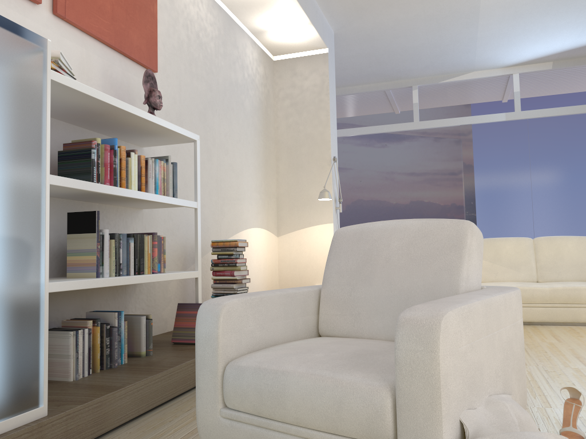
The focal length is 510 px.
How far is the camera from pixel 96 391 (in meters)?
2.15

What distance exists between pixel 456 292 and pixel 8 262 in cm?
155

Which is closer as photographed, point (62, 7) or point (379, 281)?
point (379, 281)

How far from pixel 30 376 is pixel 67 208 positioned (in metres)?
1.34

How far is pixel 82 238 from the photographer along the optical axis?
2581mm

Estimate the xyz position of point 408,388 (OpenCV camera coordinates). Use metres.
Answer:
(0.30, 0.43, 1.30)

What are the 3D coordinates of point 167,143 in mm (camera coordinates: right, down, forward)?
(-874, -527, 3529)

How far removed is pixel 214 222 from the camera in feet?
15.3

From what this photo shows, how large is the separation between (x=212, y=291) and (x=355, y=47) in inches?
175

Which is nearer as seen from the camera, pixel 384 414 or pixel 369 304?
pixel 384 414

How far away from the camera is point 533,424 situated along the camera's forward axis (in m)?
1.58

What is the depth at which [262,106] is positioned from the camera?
598cm

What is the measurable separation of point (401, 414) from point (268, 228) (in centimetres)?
471

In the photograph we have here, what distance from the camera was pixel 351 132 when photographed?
28.5 feet

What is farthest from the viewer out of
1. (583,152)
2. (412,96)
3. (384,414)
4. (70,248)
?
(412,96)

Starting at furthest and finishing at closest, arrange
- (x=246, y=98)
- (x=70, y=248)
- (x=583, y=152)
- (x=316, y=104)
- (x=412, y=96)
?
1. (x=412, y=96)
2. (x=583, y=152)
3. (x=316, y=104)
4. (x=246, y=98)
5. (x=70, y=248)

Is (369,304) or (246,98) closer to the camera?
(369,304)

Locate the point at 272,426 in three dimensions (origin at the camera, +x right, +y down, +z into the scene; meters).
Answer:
(-0.06, 0.64, 1.57)

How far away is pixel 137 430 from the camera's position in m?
2.14

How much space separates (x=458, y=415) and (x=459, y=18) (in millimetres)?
5983

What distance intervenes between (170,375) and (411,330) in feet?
5.36

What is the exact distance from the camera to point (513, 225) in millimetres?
7841

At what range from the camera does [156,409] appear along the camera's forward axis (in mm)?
2426
